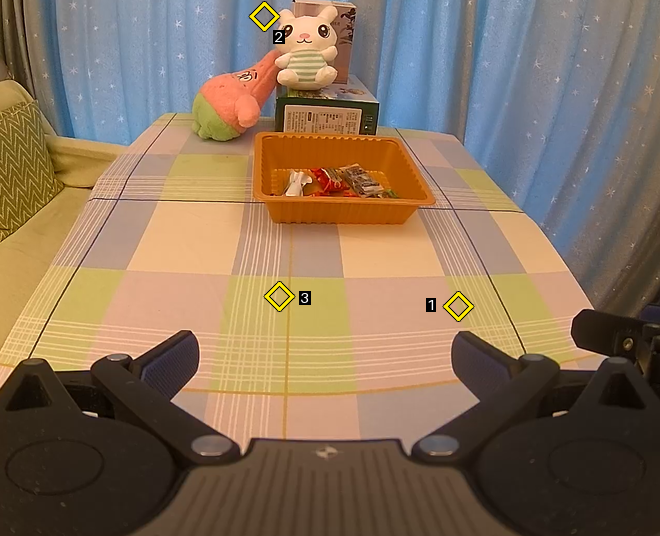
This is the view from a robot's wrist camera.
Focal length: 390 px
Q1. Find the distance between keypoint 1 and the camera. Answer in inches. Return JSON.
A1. {"result_in": 19.3}

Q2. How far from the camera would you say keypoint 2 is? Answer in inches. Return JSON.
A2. {"result_in": 35.6}

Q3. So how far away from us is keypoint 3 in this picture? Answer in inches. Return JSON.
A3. {"result_in": 18.6}

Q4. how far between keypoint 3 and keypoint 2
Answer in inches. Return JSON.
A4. {"result_in": 33.7}

